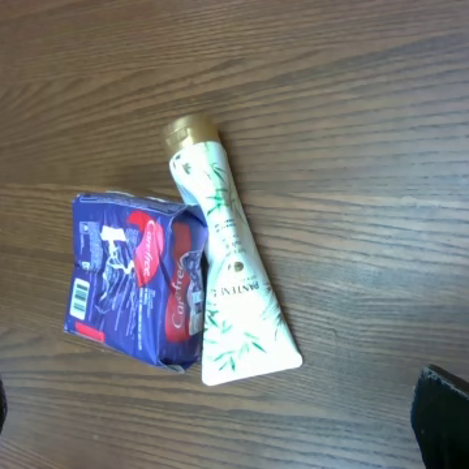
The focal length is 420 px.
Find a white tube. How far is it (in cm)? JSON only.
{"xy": [249, 340], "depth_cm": 31.5}
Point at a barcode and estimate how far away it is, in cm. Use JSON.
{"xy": [81, 285], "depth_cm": 35.8}
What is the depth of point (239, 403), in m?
0.347
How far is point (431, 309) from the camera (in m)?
0.292
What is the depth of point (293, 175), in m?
0.344
